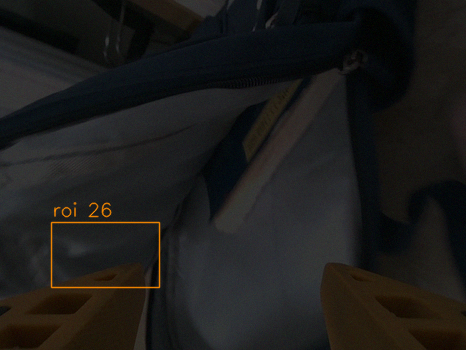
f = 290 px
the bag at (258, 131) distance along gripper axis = 16cm
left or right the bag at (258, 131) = Right
